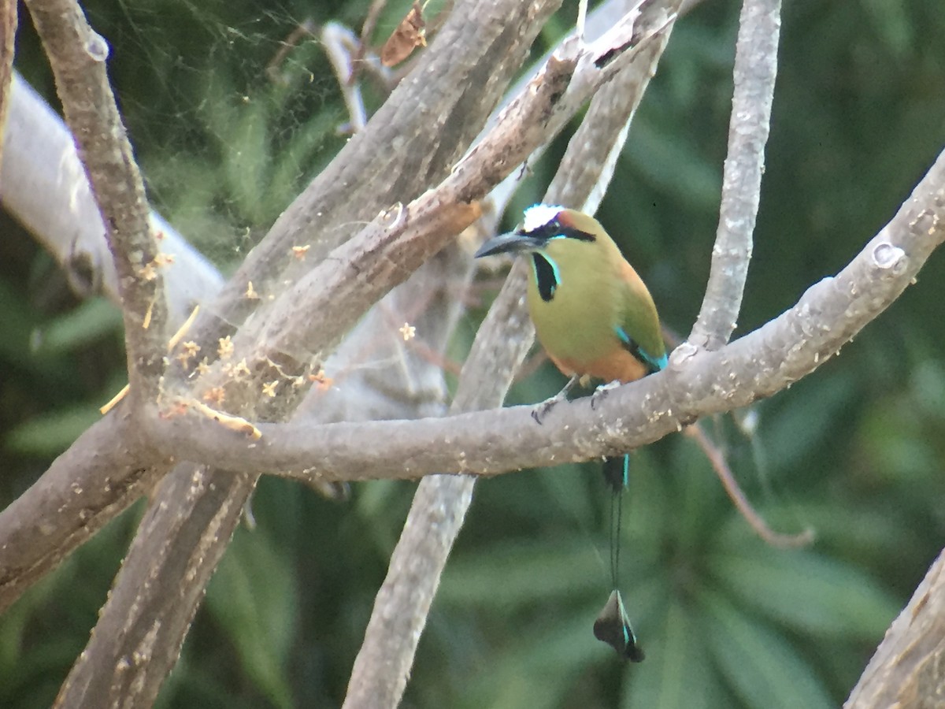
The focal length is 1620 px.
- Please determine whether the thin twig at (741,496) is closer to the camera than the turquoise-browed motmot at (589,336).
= No.
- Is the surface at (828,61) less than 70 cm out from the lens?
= No.
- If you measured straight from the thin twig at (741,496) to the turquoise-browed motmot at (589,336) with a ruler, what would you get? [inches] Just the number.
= 13.9
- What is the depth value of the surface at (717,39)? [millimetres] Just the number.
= 1425
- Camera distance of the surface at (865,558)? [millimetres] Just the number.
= 1431
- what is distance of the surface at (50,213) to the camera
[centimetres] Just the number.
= 110.6
